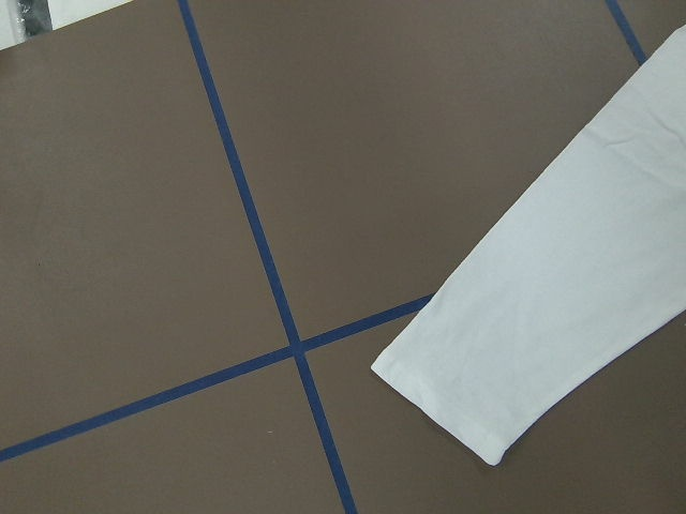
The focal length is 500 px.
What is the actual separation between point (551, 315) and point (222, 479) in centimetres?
32.1

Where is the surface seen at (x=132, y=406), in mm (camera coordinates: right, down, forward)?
(-191, 132, 449)

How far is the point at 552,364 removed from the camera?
431 millimetres

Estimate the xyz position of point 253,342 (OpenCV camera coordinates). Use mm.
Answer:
(-82, 75, 453)

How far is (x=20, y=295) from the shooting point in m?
0.475

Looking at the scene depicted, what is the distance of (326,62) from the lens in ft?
1.629

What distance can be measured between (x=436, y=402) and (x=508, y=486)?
89mm

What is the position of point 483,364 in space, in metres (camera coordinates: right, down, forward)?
(0.123, 0.091, 0.435)

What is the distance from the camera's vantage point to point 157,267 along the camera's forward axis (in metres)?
0.471

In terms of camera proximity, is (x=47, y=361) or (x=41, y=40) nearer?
(x=47, y=361)

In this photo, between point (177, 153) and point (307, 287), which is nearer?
point (307, 287)

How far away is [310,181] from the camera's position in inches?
18.74

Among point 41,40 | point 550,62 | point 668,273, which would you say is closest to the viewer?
point 668,273

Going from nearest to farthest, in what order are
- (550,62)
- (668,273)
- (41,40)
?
(668,273), (550,62), (41,40)

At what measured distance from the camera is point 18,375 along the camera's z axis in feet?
1.515

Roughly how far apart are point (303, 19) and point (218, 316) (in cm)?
31.0

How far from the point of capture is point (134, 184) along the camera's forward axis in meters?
0.487

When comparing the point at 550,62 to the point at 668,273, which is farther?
the point at 550,62

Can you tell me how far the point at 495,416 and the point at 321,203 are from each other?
0.245 m

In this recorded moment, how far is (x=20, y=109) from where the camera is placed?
510 millimetres

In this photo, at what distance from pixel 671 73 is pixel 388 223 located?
11.99 inches

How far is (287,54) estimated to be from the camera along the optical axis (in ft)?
1.644

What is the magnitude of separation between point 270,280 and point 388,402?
0.500 ft
